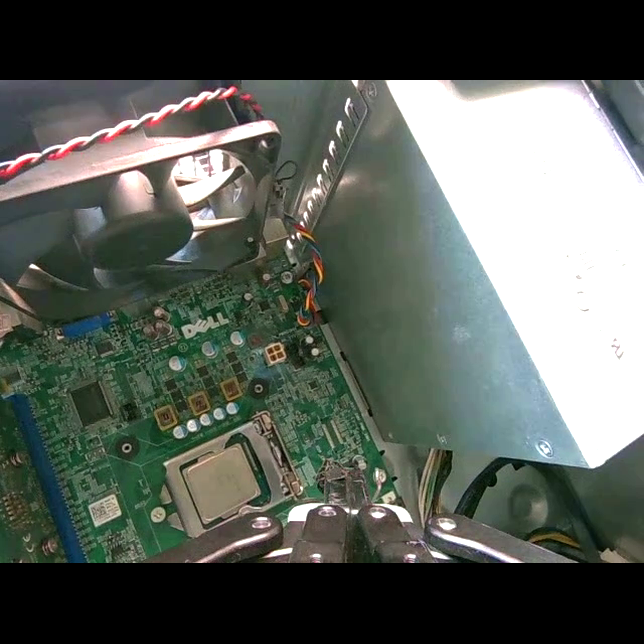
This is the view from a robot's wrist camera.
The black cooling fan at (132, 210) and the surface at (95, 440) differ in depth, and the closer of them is the black cooling fan at (132, 210).
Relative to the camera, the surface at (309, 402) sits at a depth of 24.0 centimeters.
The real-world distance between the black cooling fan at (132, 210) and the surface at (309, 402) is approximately 15.2 centimeters.
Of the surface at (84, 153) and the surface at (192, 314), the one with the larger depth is the surface at (192, 314).
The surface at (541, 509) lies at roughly 26.8 centimeters from the camera.
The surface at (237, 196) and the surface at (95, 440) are 14.9 centimeters apart.
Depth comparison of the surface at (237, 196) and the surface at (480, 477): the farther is the surface at (480, 477).
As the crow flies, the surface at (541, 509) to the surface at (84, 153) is 31.7 centimeters.
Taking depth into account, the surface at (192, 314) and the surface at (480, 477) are 19.5 centimeters apart.
